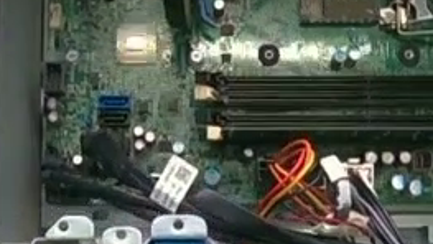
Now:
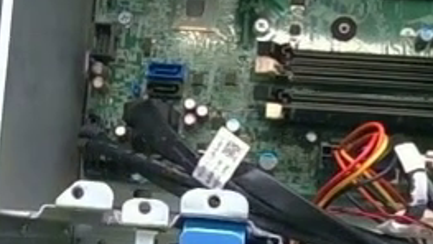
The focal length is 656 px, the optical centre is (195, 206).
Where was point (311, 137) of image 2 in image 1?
[249, 153]
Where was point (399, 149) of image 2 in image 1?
[324, 162]
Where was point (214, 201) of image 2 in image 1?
[179, 224]
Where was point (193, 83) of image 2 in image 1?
[139, 111]
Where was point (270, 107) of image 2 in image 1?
[211, 130]
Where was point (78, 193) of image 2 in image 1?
[63, 227]
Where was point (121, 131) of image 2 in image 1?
[77, 159]
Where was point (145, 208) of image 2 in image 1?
[122, 235]
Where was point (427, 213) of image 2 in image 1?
[352, 214]
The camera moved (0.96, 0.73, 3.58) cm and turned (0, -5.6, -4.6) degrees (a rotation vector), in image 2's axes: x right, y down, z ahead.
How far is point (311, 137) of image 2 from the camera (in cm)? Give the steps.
Same point in image 1: (249, 153)
Lens distortion: small
With the camera's turn undone = (249, 153) rotated by (0, 5.6, 4.6) degrees = (318, 159)
Disparity in y = 159 - 137 = 22 px
Pixels from centre = 159 - 206 = -47 px
Depth = (focal length · move down - pixels from centre · move ahead) / disparity = (656 · 0.73 - (-47) · 3.58) / 22 = (478.88 - (-168.26)) / 22 = 647.14 / 22 = 29.4 cm
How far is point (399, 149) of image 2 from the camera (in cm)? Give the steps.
Same point in image 1: (324, 162)
Lens distortion: small
With the camera's turn undone = (324, 162) rotated by (0, 5.6, 4.6) degrees = (395, 174)
Disparity in y = 174 - 149 = 25 px
Pixels from centre = 174 - 206 = -32 px
Depth = (focal length · move down - pixels from centre · move ahead) / disparity = (656 · 0.73 - (-32) · 3.58) / 25 = (478.88 - (-114.56)) / 25 = 593.44 / 25 = 23.7 cm
